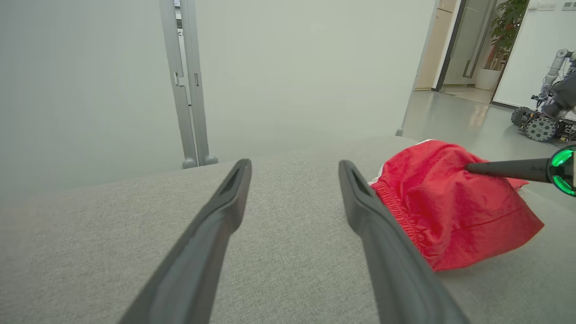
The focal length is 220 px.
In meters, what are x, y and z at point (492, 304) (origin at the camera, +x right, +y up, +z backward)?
(0.218, -0.159, -0.216)

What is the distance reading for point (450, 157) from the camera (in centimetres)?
28.2

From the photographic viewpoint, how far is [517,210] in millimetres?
229

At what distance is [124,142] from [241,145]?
1.117ft

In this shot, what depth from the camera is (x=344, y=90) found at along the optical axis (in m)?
0.876

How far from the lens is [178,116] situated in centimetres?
64.9

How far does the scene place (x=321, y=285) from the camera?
0.218 meters

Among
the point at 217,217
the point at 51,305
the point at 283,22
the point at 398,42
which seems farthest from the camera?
the point at 398,42

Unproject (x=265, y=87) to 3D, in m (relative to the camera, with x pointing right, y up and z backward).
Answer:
(-0.071, 0.223, -0.730)

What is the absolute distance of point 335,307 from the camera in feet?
0.660

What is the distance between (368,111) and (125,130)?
0.910 m

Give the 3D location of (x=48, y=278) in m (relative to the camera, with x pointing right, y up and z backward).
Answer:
(-0.236, -0.123, -0.202)

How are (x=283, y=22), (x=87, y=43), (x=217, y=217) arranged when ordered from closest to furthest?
(x=217, y=217) → (x=87, y=43) → (x=283, y=22)

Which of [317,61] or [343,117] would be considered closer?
[317,61]

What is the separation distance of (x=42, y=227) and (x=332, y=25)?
0.856 metres

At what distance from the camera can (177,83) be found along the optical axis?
2.008ft

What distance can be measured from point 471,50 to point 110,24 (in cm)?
519.8

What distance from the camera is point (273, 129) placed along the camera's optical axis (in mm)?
808

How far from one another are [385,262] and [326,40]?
82.2 cm

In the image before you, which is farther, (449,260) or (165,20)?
(165,20)

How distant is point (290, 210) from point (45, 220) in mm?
325

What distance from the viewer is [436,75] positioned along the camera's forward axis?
390.9cm
